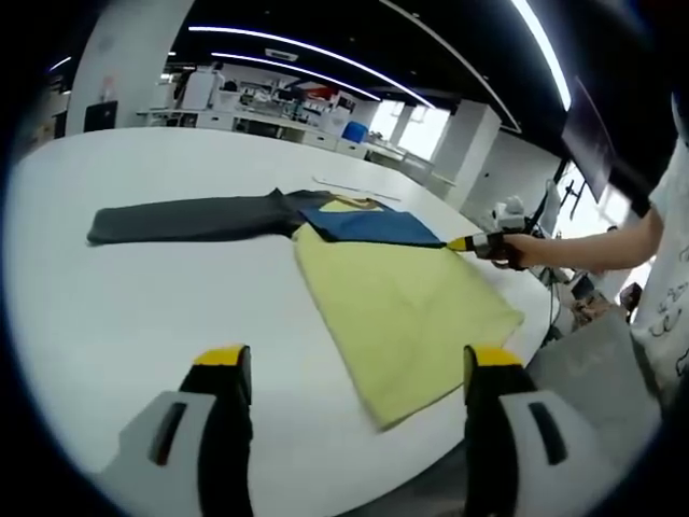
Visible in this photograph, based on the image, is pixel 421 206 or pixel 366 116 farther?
pixel 366 116

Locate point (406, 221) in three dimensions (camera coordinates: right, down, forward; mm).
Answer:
(120, -73, 522)

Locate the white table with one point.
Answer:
(129,312)

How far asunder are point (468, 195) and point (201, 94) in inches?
222.15

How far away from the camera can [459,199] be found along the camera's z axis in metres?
4.541

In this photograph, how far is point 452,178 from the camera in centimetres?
418.9

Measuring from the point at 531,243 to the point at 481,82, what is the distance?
3.980 metres

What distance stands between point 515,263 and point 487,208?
520.6 centimetres

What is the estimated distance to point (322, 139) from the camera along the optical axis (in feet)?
7.562

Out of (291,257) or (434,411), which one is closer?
(434,411)

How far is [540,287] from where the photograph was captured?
60.1 centimetres

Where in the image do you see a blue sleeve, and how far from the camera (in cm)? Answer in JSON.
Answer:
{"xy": [373, 226], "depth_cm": 42.1}

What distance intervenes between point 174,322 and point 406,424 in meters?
0.201

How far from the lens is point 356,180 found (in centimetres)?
72.0

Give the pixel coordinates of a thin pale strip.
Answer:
(355, 190)

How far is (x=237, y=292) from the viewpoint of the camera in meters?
0.190

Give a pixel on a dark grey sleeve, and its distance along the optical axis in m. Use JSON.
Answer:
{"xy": [183, 218], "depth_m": 0.235}

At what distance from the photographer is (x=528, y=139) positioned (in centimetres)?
368.9

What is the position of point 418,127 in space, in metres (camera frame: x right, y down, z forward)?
(1.779, -3.515, 5.550)

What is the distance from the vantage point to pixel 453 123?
4082mm

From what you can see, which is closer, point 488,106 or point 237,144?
point 237,144
